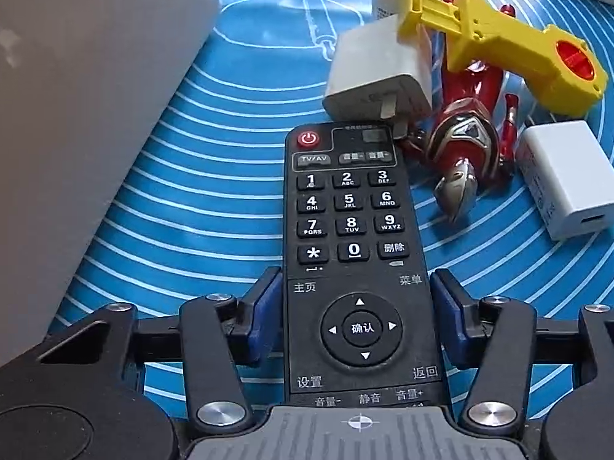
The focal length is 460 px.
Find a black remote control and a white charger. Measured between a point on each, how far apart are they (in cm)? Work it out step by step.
Black remote control: at (360, 333), depth ≈ 12.3 cm
White charger: at (575, 185), depth ≈ 17.5 cm
Gap across the image ≈ 9.7 cm
Depth gap = 17.5 - 12.3 = 5.2 cm
Distance = √(gap across the image² + depth gap²) = √(9.7² + 5.2²) = 11.0 cm
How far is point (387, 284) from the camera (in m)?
0.15
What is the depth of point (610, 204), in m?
0.17
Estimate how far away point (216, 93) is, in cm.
23.9
